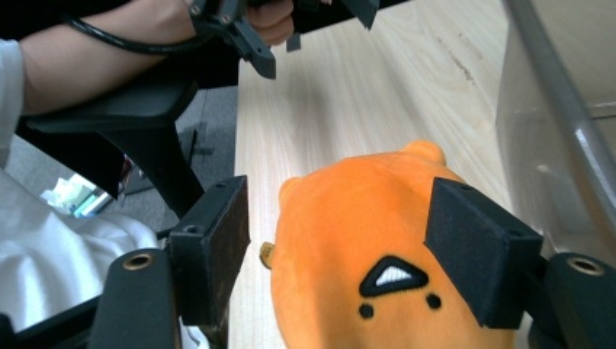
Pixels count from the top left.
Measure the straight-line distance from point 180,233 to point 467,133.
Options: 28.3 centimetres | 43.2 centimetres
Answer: 28.3 centimetres
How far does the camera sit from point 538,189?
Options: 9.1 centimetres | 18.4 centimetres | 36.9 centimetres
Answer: 18.4 centimetres
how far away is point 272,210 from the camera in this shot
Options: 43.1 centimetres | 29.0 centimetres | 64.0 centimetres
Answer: 29.0 centimetres
